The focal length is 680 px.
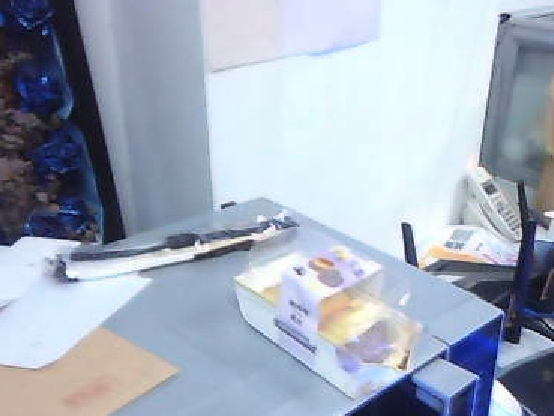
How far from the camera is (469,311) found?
0.537 m

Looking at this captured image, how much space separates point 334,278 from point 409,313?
0.112m

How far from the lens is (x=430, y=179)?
45.60 inches

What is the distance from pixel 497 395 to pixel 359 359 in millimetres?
409

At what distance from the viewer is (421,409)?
0.469 meters

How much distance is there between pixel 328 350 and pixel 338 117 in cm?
56.2

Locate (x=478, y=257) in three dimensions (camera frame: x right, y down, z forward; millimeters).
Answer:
(336, 82, 1108)

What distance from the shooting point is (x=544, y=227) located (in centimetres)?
107.4

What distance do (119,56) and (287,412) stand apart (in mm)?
630

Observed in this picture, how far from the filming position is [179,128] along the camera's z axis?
87.0 cm

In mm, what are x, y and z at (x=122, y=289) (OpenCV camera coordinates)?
(-124, 66, 573)

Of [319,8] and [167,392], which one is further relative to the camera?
[319,8]

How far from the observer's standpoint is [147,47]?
87.3cm

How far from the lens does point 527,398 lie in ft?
2.519

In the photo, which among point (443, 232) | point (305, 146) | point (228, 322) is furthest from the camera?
point (443, 232)

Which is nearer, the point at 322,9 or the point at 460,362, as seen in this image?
the point at 460,362

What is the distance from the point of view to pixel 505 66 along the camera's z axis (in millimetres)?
1343

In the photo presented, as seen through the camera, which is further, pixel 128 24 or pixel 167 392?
pixel 128 24

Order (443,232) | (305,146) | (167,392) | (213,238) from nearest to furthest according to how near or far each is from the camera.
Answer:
(167,392) → (213,238) → (305,146) → (443,232)

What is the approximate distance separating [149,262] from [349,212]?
48.3 cm

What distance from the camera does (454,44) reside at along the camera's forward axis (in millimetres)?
1085

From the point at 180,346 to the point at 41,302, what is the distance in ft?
0.411

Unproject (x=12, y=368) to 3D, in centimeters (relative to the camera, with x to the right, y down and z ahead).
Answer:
(-17.5, 10.8, 48.0)
